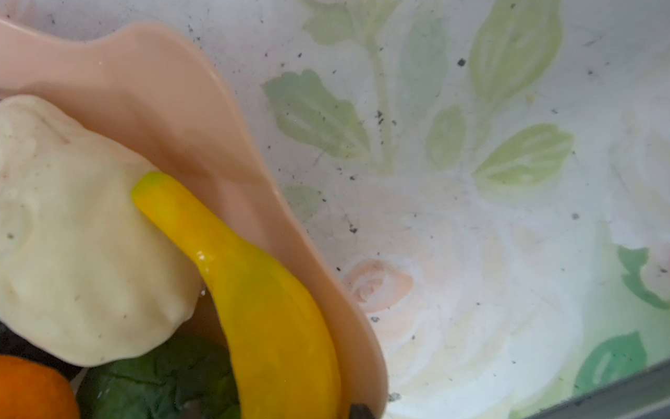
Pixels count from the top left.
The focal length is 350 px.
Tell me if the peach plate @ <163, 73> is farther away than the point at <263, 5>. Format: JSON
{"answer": false}
